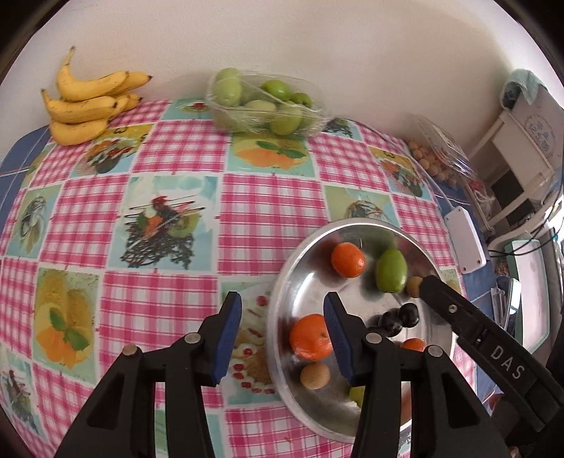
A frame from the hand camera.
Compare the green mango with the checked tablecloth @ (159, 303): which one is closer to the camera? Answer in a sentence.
It looks like the checked tablecloth is nearer.
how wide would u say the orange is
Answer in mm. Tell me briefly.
About 39 millimetres.
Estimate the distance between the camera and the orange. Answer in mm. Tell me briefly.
About 206 millimetres from the camera.
